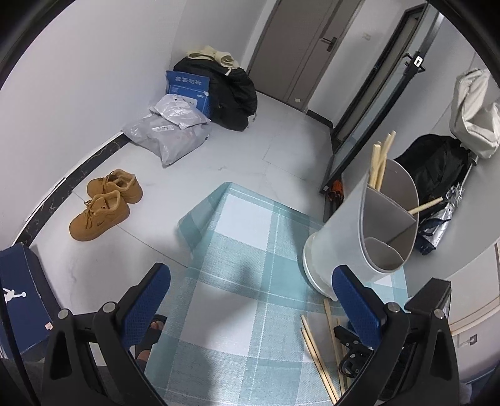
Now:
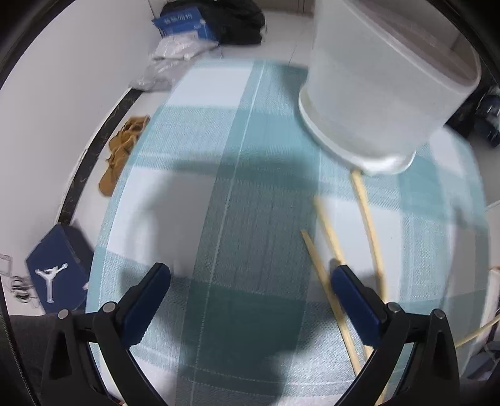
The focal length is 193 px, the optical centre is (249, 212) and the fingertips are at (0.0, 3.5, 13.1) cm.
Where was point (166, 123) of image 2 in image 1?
[217, 248]
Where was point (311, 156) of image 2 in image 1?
[304, 289]
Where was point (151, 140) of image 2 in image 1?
[208, 261]
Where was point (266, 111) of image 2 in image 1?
[282, 255]
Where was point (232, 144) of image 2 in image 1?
[265, 278]
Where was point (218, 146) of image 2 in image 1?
[257, 278]
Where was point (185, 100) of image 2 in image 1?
[228, 230]
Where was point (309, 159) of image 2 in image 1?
[303, 291]
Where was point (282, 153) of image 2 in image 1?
[291, 287]
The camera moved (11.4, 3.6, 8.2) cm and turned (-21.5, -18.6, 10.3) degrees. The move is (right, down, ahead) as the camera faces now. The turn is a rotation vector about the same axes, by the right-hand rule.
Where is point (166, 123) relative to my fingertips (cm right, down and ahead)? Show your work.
Same point in image 1: (217, 248)
Lens distortion: too large to triangulate
Depth ≈ 15.1 cm
Right of the camera ≈ -7.6 cm
Down from the camera ≈ -8.2 cm
From the fingertips = (right, down, depth) − fingertips = (-7.6, -8.2, 15.1) − (0.0, 3.5, 13.1) = (-7.6, -11.7, 2.0) cm
Is that point where the fingertips would close? no
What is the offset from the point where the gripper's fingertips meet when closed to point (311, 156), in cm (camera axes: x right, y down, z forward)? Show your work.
Same point in image 1: (304, 289)
Lens distortion: too large to triangulate
Depth ≈ 13.7 cm
Right of the camera ≈ 4.7 cm
Down from the camera ≈ -4.3 cm
From the fingertips = (right, down, depth) − fingertips = (4.7, -4.3, 13.7) − (0.0, 3.5, 13.1) = (4.7, -7.8, 0.6) cm
Is that point where the fingertips would close? no
